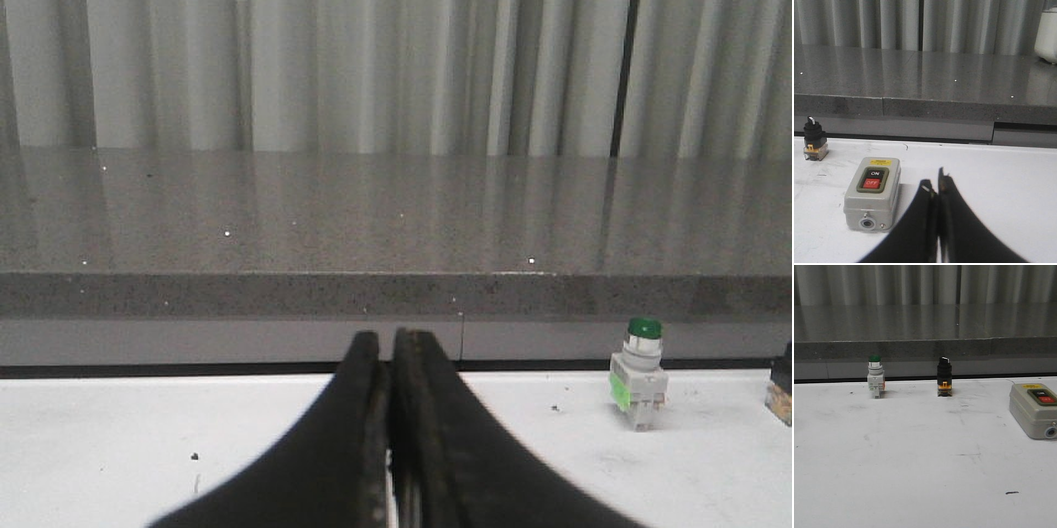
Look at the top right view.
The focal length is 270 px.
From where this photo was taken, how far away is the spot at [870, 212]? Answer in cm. 32.6 cm.
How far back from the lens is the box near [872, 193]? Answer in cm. 32.8 cm.
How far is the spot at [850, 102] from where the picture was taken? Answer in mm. 523 mm.
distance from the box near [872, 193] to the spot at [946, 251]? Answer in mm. 264 mm.
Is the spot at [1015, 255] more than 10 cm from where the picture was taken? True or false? False.
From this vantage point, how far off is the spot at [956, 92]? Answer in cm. 56.4 cm.
